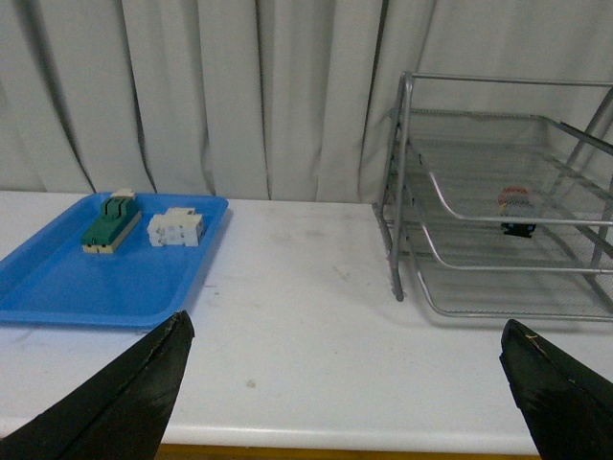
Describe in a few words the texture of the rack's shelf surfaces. Fine wire mesh
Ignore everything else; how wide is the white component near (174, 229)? 8.5 cm
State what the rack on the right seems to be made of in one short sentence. The rack seems to be made of metal.
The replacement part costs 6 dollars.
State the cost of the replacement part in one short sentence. The replacement part costs 6 dollars.
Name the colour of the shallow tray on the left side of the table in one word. Blue
